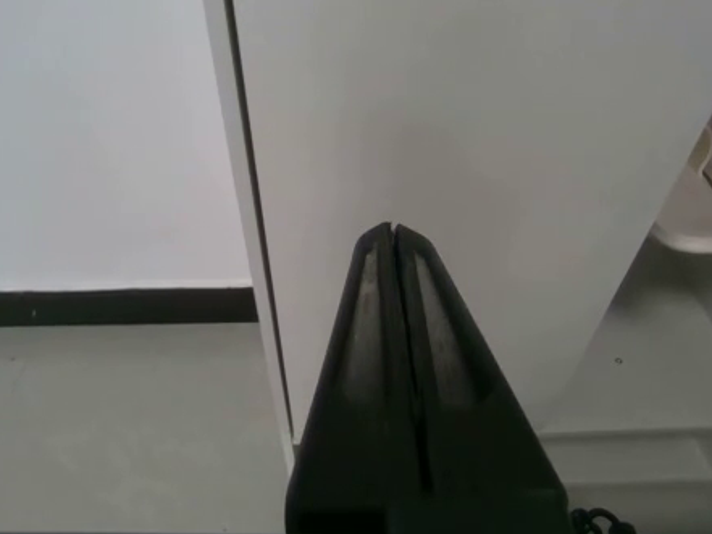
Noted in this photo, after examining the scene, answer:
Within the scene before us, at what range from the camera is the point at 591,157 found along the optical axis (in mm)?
275

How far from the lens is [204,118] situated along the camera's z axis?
0.533 metres

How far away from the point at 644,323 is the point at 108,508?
24.42 inches

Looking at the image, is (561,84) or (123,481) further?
(123,481)

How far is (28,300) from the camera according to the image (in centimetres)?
69.5

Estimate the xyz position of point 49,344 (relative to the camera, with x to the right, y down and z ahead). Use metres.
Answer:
(-0.414, 0.104, 0.712)

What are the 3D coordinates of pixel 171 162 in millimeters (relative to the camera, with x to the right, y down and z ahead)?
(-198, -113, 567)

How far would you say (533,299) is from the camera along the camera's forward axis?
1.150 ft

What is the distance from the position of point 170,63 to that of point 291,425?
346mm

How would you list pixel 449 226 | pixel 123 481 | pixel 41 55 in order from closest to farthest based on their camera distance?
pixel 449 226 → pixel 41 55 → pixel 123 481

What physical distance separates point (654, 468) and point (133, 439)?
0.598 meters

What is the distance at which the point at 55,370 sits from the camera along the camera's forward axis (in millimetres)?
687

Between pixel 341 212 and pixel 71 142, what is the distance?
0.401 metres

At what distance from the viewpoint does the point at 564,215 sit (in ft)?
0.989

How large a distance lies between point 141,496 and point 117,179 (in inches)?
13.74

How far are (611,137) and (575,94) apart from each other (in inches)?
1.41

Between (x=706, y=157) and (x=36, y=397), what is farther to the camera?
(x=36, y=397)

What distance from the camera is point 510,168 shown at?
27.5cm

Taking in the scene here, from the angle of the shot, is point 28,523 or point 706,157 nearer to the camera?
point 706,157

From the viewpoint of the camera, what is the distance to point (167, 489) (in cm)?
58.8

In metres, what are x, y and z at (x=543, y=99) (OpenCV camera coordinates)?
(0.087, -0.078, 0.249)

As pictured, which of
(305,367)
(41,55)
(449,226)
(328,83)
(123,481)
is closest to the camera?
(328,83)

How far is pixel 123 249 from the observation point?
25.54 inches
